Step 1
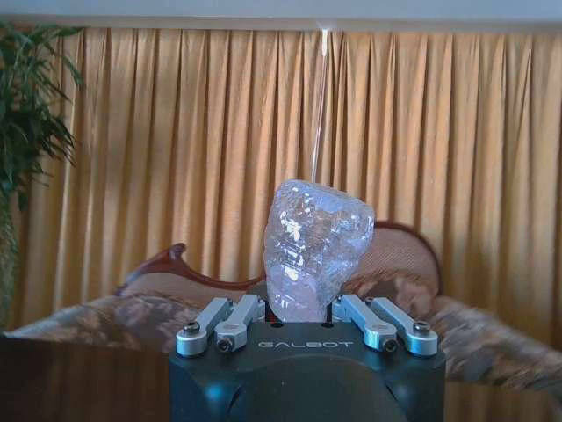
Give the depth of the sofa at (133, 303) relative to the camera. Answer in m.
1.57 m
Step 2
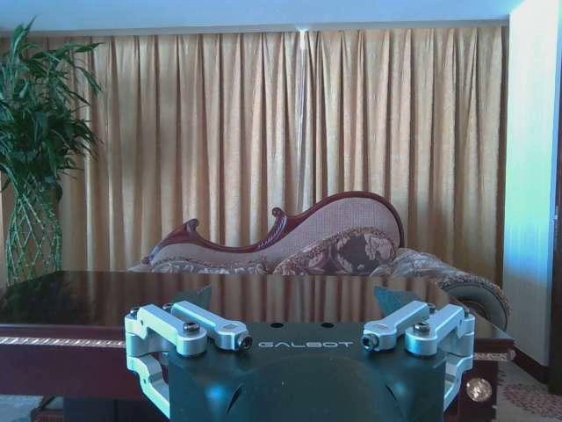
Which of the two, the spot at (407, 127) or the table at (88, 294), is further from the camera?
the spot at (407, 127)
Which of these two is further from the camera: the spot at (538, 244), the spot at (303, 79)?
the spot at (303, 79)
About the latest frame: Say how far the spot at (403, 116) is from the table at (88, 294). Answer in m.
2.57 m
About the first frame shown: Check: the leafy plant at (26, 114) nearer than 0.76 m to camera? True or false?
false
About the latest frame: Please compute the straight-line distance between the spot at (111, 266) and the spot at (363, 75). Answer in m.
2.59 m
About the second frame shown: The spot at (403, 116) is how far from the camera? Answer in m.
2.73 m
